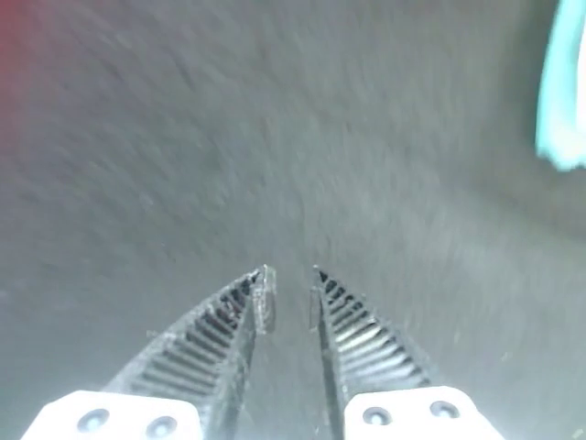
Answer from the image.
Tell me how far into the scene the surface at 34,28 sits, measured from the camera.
around 19.0 cm
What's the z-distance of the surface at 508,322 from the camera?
around 19.6 cm
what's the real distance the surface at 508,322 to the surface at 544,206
around 5.9 cm
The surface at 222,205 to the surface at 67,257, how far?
around 7.0 cm
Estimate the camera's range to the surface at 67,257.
around 18.1 cm
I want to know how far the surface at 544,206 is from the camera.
around 20.3 cm
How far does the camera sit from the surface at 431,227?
around 19.7 cm
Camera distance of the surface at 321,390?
around 18.5 cm
